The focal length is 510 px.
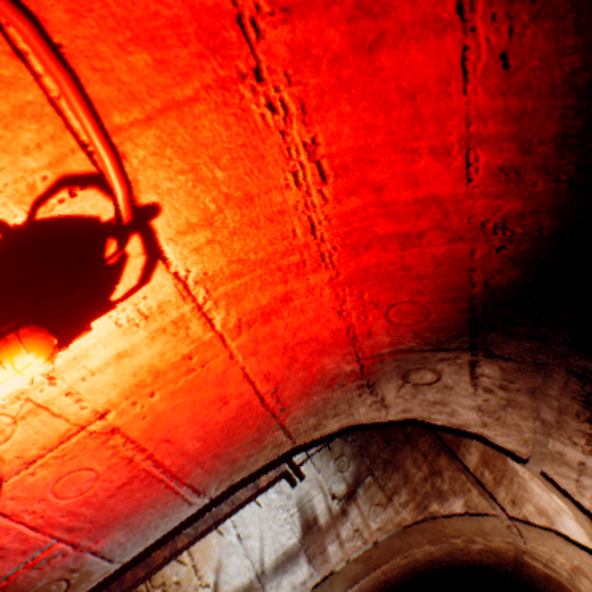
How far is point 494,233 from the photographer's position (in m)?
1.08

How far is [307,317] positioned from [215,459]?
60cm

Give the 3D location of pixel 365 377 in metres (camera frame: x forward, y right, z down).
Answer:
(1.60, 0.21, 0.25)

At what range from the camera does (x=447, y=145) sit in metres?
0.93

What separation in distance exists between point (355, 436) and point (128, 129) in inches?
122

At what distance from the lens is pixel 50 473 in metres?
1.27

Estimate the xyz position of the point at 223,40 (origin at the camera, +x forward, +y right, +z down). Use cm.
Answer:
(76, -11, -40)

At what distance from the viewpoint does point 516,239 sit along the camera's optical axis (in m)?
1.07

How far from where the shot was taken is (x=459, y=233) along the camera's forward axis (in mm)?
1104

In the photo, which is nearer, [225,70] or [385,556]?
[225,70]

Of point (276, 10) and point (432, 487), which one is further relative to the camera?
point (432, 487)

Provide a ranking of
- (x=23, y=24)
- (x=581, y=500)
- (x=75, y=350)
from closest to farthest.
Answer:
(x=23, y=24)
(x=75, y=350)
(x=581, y=500)

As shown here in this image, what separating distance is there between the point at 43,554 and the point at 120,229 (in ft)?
3.46

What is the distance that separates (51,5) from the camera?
0.67m

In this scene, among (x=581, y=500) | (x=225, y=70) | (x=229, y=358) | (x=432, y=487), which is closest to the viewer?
(x=225, y=70)

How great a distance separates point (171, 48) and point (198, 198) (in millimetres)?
282

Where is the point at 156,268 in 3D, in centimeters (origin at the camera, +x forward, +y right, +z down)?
(104, -29, -6)

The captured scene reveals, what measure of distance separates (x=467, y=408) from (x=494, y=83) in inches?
48.3

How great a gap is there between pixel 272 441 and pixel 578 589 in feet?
7.15

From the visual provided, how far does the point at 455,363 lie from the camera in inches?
60.7

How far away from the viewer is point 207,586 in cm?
338

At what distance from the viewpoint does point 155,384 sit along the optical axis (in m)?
1.27

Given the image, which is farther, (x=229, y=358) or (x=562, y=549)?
(x=562, y=549)
